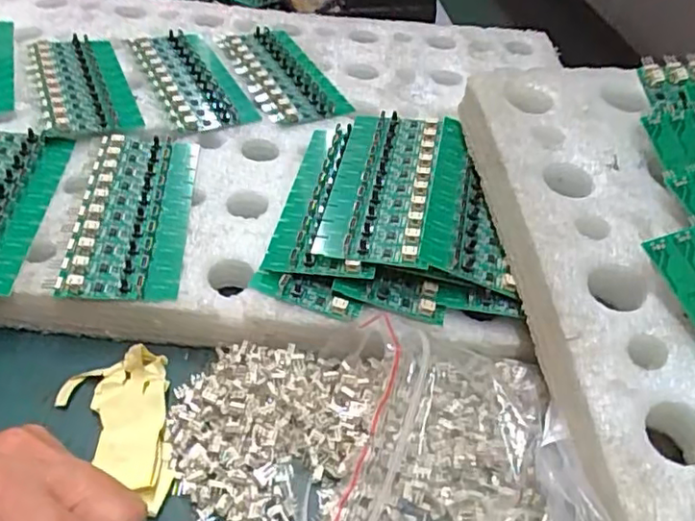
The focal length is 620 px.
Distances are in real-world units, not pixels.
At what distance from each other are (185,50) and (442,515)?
0.405 meters

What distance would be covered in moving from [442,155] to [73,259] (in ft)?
0.748

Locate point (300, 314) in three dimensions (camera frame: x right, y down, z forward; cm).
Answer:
(-2.5, 2.9, 32.9)

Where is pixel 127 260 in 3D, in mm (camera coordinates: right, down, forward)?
(-121, 0, 335)

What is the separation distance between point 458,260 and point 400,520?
13.2 centimetres

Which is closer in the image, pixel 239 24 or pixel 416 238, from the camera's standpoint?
pixel 416 238

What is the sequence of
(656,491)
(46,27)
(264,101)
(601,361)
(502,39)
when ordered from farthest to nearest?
(502,39) → (46,27) → (264,101) → (601,361) → (656,491)

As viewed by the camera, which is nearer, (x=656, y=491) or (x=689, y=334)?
(x=656, y=491)

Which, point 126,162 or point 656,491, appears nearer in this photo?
point 656,491

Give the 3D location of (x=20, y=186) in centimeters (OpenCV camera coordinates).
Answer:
(-19.9, -4.5, 37.0)

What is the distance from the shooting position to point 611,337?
27.7 centimetres

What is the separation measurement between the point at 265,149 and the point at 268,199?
5.6cm

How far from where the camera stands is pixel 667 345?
275 millimetres

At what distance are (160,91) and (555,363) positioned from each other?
33.4 centimetres

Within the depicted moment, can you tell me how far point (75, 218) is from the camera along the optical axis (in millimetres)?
350

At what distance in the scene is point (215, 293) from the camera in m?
0.333

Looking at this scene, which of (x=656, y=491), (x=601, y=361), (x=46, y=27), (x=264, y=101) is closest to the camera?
(x=656, y=491)

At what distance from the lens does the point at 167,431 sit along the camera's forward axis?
304mm

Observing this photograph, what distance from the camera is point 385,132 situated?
411 mm

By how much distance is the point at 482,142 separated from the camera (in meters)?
0.371

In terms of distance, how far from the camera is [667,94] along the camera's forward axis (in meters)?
0.366

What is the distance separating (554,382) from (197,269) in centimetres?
19.6

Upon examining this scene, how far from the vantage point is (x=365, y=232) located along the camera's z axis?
0.340 meters
